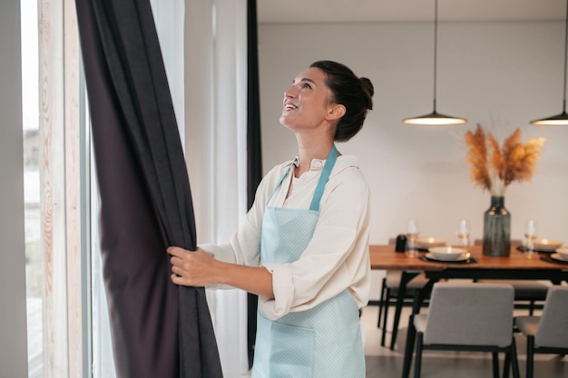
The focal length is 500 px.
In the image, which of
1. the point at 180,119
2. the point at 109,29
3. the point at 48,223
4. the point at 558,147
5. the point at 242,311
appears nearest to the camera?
the point at 109,29

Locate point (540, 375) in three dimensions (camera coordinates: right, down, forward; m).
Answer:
(1.67, 1.22, 3.27)

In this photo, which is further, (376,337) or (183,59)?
(376,337)

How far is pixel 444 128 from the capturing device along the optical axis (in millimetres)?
5090

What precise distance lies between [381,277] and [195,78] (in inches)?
139

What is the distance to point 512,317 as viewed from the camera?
2656mm

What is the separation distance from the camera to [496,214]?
3.38 metres

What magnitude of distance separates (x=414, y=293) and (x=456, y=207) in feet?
5.35

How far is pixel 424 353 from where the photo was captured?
3703mm

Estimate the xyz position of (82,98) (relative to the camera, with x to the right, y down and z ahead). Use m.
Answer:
(-0.62, -0.28, 1.54)

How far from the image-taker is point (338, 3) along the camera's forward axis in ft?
14.5

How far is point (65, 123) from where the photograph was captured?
138 centimetres

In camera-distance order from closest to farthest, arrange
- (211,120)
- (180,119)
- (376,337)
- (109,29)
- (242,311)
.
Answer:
(109,29) < (180,119) < (211,120) < (242,311) < (376,337)

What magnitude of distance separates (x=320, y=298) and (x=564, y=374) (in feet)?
9.47

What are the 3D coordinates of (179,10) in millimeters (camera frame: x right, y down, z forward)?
(-393, -671, 1880)

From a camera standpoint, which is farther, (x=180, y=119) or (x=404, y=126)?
(x=404, y=126)

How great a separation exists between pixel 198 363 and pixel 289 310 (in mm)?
248

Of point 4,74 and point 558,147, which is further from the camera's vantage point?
point 558,147

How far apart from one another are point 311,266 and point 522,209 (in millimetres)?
4541

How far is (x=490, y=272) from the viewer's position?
310 centimetres

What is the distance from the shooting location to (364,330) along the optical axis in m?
4.23

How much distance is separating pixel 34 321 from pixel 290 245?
68 cm

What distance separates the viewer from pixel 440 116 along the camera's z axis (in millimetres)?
3418
